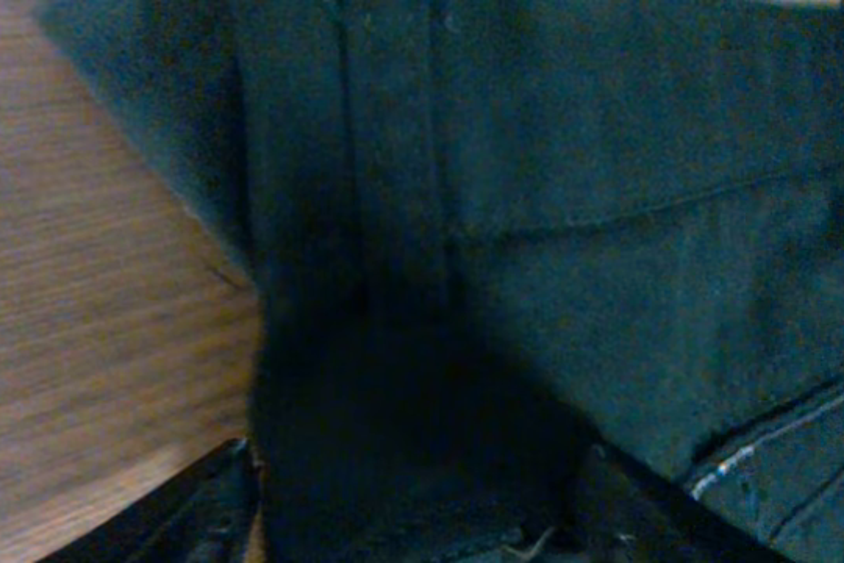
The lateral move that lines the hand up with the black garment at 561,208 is 4 cm right.
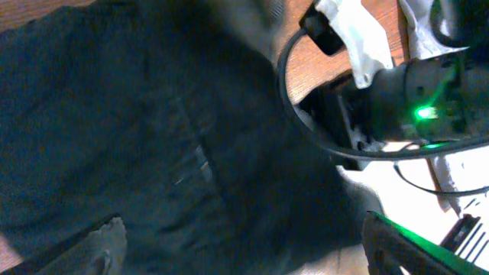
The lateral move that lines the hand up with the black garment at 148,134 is 9 cm left.
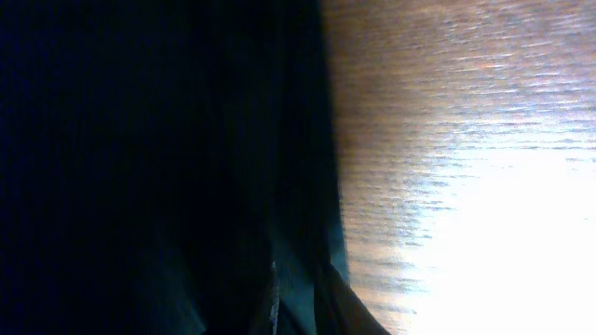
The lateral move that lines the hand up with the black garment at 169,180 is 5 cm left.
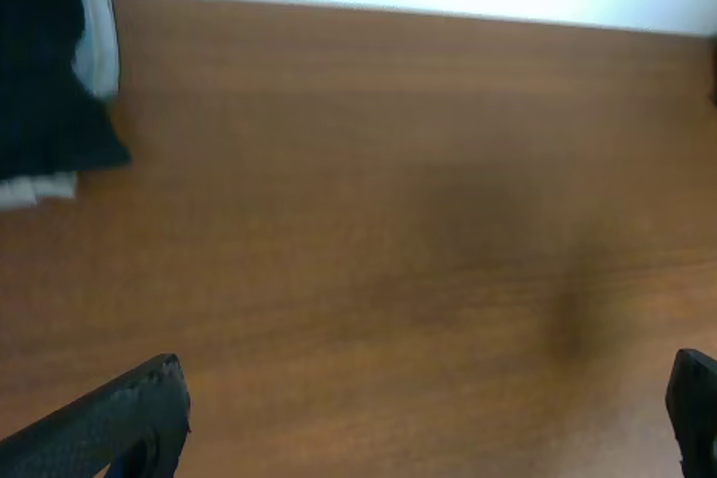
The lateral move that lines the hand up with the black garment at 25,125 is 28 cm left.
